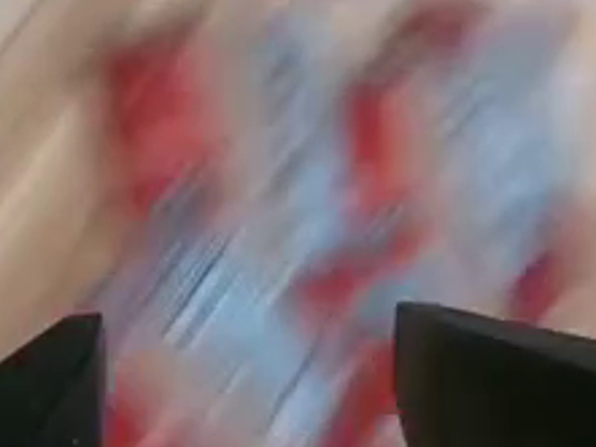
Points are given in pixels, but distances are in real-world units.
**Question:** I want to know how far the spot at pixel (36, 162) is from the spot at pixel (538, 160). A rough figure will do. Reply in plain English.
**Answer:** The distance from the spot at pixel (36, 162) to the spot at pixel (538, 160) is 11 inches.

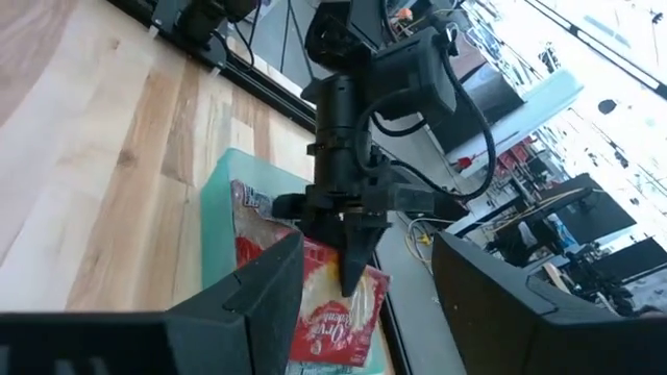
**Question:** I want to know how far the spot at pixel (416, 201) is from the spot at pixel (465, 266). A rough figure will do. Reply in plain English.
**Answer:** The distance from the spot at pixel (416, 201) to the spot at pixel (465, 266) is 7 inches.

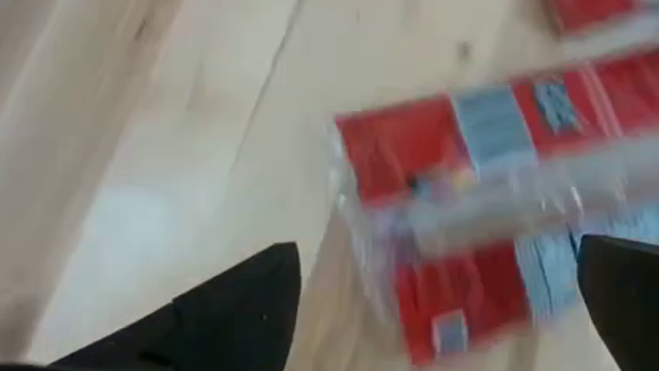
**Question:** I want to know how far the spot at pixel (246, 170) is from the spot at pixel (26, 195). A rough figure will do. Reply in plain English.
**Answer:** The distance from the spot at pixel (246, 170) to the spot at pixel (26, 195) is 3 inches.

